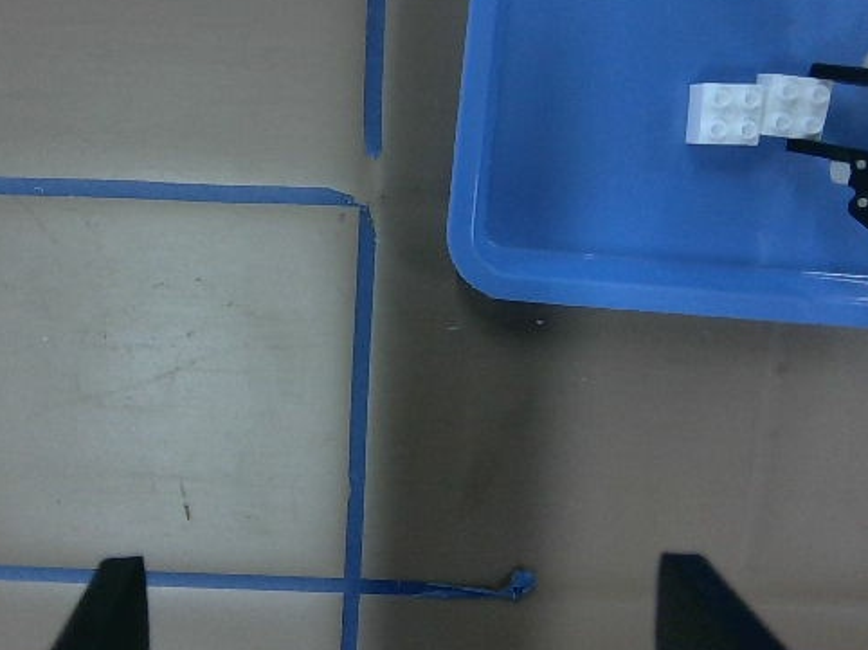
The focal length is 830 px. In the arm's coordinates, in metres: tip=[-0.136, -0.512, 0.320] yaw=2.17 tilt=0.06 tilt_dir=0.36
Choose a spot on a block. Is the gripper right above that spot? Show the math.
Block: pixel (723, 108)
Where the gripper would land: (372, 269)
Gap right in the image ≈ 0.185 m
Gap up in the image ≈ 0.089 m
Image right, in the arm's axes = (cos(yaw), sin(yaw)) = (cos(2.17), sin(2.17)) = (-0.564, 0.826)
Image up, in the arm's axes = (-sin(yaw), cos(yaw)) = (-0.826, -0.564)
Move = gap right × image right + gap up × image up = 0.185 × (-0.564, 0.826) + 0.089 × (-0.826, -0.564) = (-0.178, 0.103) m
Target = tip + move = (-0.136, -0.512) + (-0.178, 0.103) = (-0.314, -0.409) m
Length of the move = √((-0.178)² + 0.103²) = 0.206 m
Lined up (within 0.02 m)? 0.206 ≥ 0.02, so no
